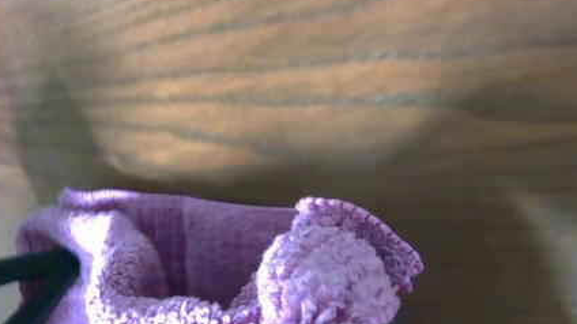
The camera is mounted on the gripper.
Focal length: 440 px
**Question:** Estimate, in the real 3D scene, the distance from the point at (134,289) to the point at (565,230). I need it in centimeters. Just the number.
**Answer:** 15.5

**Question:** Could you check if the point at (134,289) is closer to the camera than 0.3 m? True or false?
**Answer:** true

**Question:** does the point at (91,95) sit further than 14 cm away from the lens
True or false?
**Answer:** true

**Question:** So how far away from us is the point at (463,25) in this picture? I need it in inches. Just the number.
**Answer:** 5.2

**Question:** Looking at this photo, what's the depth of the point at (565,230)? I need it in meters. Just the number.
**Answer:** 0.117

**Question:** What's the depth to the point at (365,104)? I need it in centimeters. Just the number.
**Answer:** 15.2

